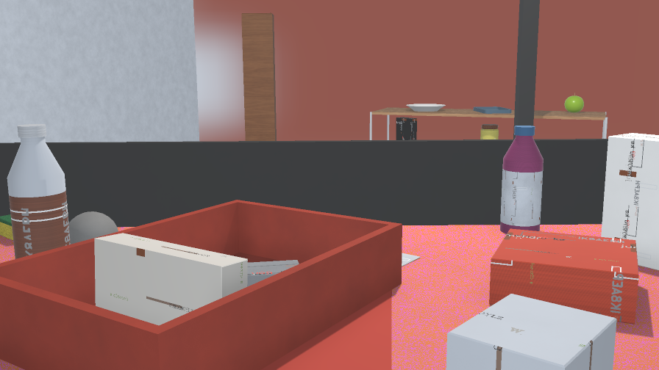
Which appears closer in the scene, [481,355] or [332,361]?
[481,355]

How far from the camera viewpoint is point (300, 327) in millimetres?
626

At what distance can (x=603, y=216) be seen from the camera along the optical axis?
894 millimetres

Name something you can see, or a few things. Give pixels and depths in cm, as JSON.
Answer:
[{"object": "box", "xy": [568, 271], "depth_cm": 69.0}, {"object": "bottle", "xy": [37, 195], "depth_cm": 74.9}]

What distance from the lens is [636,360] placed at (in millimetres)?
594

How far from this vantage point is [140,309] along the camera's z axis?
0.629 metres

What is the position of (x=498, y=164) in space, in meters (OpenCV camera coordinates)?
(0.335, -0.040, 1.309)

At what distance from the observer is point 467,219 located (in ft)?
4.367

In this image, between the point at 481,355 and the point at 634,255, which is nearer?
the point at 481,355

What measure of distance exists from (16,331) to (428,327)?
1.270 ft

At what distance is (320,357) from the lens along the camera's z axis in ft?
1.977

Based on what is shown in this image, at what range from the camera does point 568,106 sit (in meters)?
2.393

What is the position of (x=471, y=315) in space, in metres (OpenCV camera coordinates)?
(0.150, 0.139, 0.701)

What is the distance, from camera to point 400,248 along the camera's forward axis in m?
0.787

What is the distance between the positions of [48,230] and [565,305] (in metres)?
0.581

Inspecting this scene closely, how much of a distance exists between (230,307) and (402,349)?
0.179m

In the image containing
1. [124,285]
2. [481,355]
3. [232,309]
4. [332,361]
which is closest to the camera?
[481,355]

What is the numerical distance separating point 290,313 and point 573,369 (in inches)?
13.04
